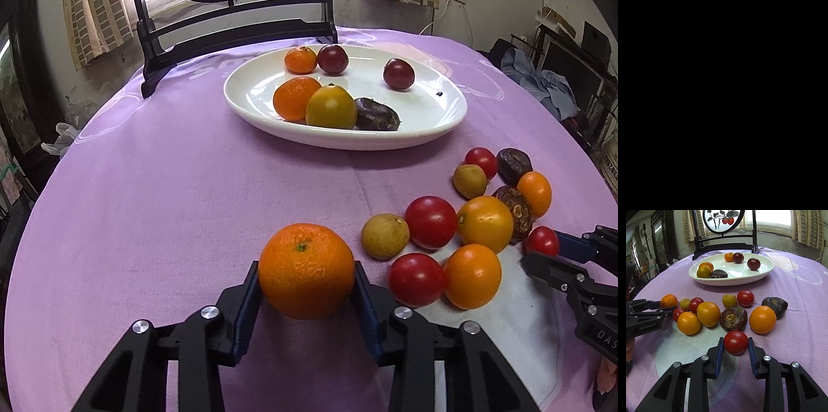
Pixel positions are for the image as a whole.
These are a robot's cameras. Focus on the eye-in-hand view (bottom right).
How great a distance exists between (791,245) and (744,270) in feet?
2.95

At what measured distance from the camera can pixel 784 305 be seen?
134 mm

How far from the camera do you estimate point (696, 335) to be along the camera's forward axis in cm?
14.5

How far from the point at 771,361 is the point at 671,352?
14.6cm

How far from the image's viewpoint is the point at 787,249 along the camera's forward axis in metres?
0.70

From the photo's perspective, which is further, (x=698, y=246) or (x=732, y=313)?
(x=698, y=246)

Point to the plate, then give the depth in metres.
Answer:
(732, 283), 0.188 metres

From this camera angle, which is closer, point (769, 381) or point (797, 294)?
point (769, 381)

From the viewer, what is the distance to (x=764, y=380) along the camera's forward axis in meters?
0.09

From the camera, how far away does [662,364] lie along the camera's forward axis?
0.367ft

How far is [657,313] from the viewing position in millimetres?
132

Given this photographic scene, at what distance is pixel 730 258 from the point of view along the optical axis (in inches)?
12.59

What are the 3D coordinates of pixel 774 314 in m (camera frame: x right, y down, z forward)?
(0.062, 0.004, 0.115)

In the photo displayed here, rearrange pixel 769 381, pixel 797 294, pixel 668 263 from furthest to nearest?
pixel 668 263, pixel 797 294, pixel 769 381

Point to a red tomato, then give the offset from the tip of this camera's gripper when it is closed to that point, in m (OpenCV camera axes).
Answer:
[735, 340], offset (-0.004, -0.010, -0.023)

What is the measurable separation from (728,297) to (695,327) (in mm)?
73

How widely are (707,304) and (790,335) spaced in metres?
0.14

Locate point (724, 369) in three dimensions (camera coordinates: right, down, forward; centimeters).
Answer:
(-0.4, 7.3, 10.5)

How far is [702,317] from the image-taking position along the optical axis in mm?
136
